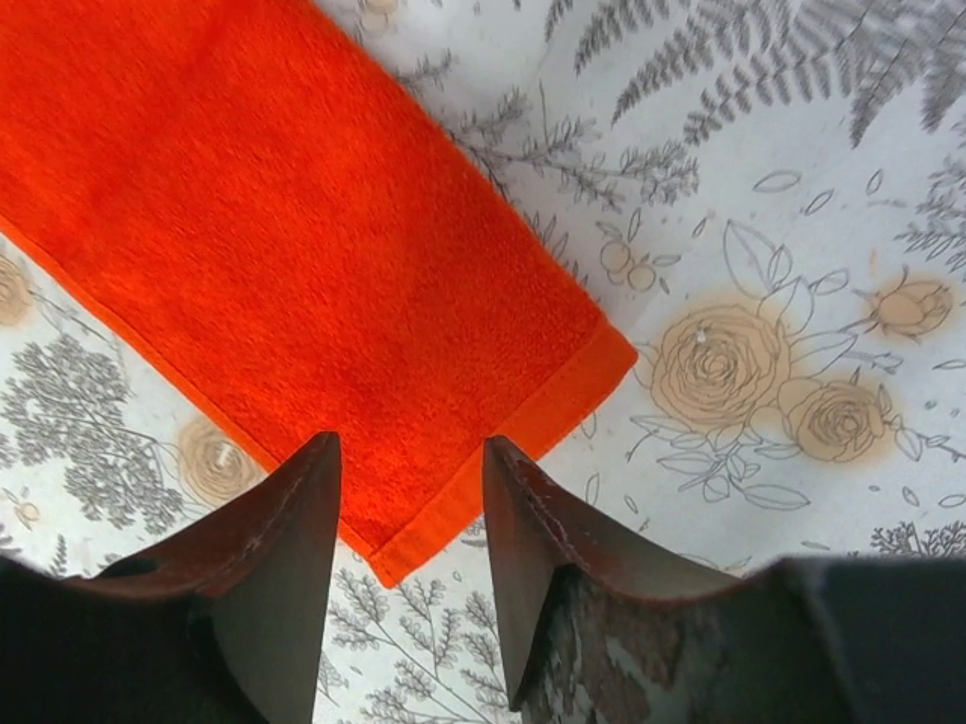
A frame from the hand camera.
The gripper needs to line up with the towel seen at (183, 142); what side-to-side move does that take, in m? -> The off-center distance of the towel seen at (183, 142) from the gripper centerline is 0.073 m left.
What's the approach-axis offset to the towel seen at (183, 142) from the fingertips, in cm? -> For the fingertips to be even with the towel seen at (183, 142), the arm must advance 10.5 cm.
